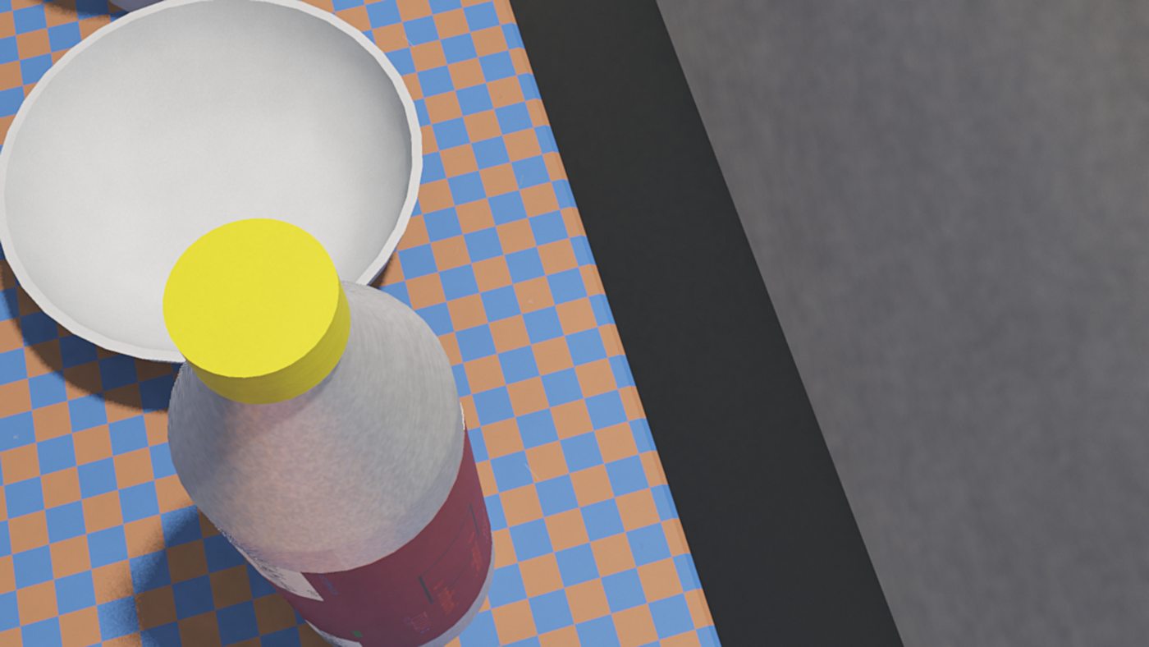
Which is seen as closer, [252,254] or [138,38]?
[252,254]

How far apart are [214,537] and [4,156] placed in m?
0.134

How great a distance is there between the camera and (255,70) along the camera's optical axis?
447 mm

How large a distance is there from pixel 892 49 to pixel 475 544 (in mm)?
463

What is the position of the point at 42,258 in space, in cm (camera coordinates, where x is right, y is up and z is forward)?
(-16.3, 2.0, 40.7)

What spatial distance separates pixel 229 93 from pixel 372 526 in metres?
0.231

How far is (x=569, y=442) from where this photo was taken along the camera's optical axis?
0.410 m

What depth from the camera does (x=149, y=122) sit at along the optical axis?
44.5 cm

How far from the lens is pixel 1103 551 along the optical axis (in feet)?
2.037

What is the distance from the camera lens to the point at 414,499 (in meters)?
0.270

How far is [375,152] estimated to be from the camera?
1.426 ft

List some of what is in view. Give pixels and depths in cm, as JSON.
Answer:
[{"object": "bowl", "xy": [200, 156], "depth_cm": 44.8}]

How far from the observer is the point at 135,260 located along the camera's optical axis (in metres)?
0.432

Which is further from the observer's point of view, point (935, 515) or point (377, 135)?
point (935, 515)

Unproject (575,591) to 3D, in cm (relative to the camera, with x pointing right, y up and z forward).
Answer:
(0.0, -7.9, 39.1)

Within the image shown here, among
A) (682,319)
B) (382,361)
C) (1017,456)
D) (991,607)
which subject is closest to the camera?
(382,361)

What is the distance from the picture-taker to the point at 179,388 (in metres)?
0.267

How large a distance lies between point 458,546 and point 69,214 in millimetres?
190
